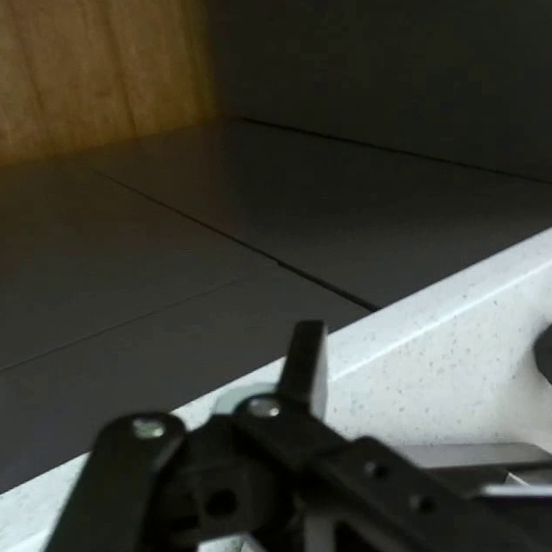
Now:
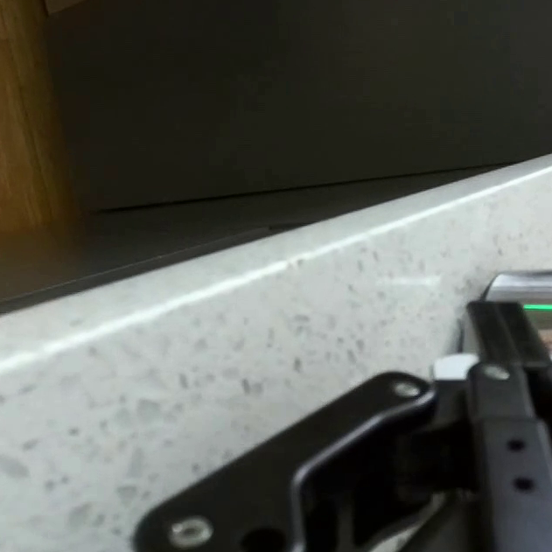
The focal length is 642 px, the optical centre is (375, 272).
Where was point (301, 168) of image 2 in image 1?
[383, 131]
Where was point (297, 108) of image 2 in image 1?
[384, 77]
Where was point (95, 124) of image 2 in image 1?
[235, 40]
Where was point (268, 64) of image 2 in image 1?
[364, 29]
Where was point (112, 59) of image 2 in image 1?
out of view
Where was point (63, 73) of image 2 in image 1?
out of view
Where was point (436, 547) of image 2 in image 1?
on the gripper
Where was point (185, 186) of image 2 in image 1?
[297, 116]
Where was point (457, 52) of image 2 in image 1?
[515, 69]
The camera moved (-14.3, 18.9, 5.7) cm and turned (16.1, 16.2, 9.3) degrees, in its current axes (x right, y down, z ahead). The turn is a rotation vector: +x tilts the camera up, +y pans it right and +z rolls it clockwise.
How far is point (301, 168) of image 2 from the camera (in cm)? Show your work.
Match in image 1: (383, 131)
Lens distortion: small
Corrected for the turn = (383, 131) rotated by (-16.1, -16.2, -9.3) degrees = (190, 328)
Disparity in y = 328 - 168 = 160 px
Pixels from centre = 328 - 272 = 56 px
Depth = (focal length * move down - pixels from centre * move ahead) / disparity = (642 * 18.9 - 56 * 5.7) / 160 = (12133.8 - 319.2) / 160 = 11814.6 / 160 = 73.8 cm
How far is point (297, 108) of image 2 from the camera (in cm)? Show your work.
Match in image 1: (384, 77)
Lens distortion: small
Corrected for the turn = (384, 77) rotated by (-16.1, -16.2, -9.3) degrees = (184, 275)
Disparity in y = 275 - 108 = 167 px
Pixels from centre = 275 - 272 = 3 px
Depth = (focal length * move down - pixels from centre * move ahead) / disparity = (642 * 18.9 - 3 * 5.7) / 167 = (12133.8 - 17.1) / 167 = 12116.7 / 167 = 72.6 cm
